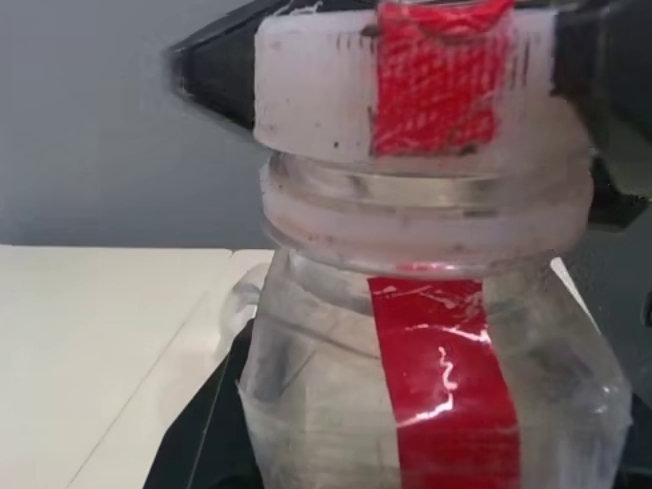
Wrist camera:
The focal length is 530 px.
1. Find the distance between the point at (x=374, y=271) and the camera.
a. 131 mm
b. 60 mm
b
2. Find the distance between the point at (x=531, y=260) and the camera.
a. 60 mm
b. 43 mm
a
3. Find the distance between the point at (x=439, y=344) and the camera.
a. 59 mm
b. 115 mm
a
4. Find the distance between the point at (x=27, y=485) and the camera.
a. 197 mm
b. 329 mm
b
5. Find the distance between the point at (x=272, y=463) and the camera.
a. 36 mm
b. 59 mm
b
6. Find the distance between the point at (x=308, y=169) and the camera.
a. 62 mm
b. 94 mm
a
